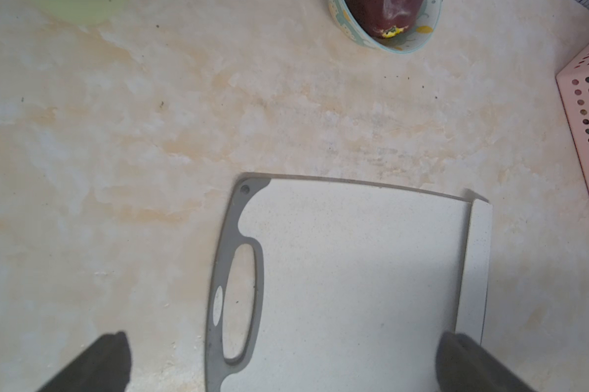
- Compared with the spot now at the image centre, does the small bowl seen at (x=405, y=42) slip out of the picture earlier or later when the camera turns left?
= earlier
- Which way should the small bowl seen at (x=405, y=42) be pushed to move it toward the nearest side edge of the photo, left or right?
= right
